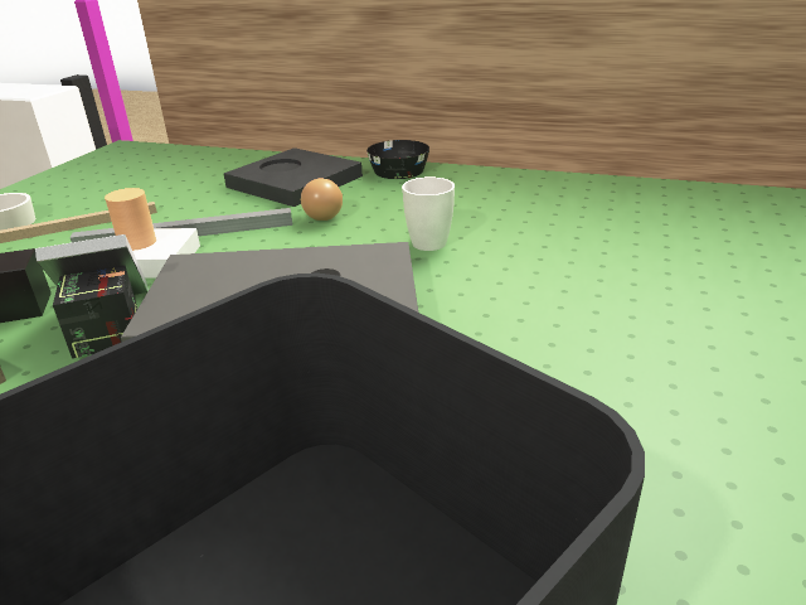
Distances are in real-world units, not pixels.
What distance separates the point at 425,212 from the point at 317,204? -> 5.0 inches
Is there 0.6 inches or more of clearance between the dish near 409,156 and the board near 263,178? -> No
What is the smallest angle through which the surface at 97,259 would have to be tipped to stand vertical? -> 39 degrees
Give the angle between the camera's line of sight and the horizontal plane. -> 30 degrees
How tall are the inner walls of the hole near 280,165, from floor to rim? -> 0.2 inches
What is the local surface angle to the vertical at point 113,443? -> 0 degrees
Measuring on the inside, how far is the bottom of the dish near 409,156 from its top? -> 1.0 inches
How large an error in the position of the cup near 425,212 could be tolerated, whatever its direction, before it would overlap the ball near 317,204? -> 3.3 inches
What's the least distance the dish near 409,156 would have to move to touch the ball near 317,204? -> 4.1 inches
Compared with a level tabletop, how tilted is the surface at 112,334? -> 90 degrees
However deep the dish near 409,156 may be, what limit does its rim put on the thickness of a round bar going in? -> 2.9 inches
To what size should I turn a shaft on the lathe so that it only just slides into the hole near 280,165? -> 2.0 inches
